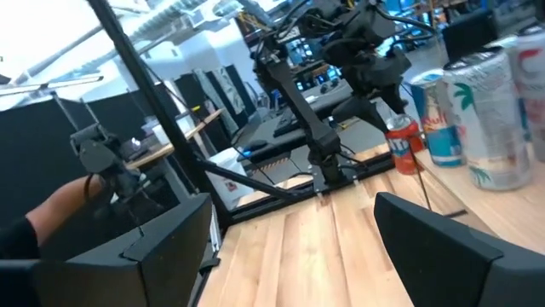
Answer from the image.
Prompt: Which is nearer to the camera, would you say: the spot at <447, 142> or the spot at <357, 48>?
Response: The spot at <447, 142>.

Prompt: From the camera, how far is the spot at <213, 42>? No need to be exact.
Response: Approx. 512 cm.

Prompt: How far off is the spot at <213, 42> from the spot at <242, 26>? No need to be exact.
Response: Approx. 61 cm.

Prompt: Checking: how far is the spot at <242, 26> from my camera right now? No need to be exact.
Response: Approx. 506 cm.

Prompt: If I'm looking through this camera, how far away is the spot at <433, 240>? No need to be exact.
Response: Approx. 7 cm.

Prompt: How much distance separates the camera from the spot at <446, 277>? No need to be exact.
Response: Approx. 7 cm.

